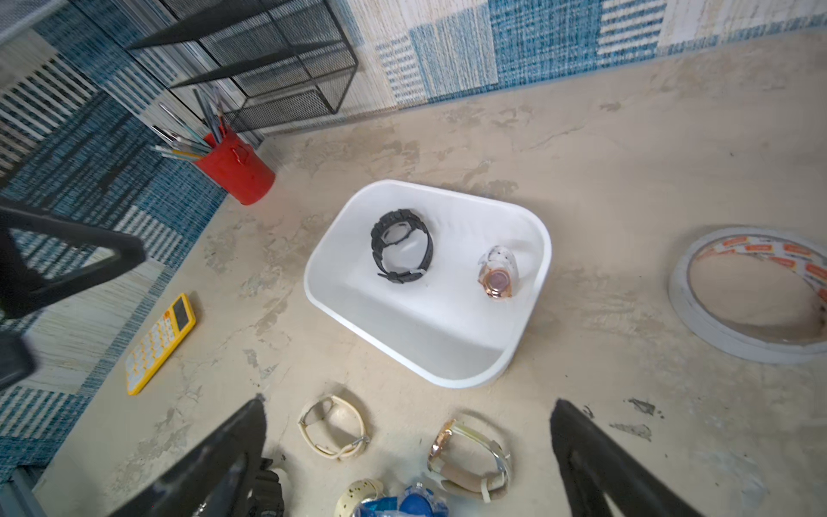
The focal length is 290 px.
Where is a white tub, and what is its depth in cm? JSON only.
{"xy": [452, 332], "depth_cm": 30.5}
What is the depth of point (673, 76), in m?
0.36
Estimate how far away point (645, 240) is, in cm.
27.7
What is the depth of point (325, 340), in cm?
36.6
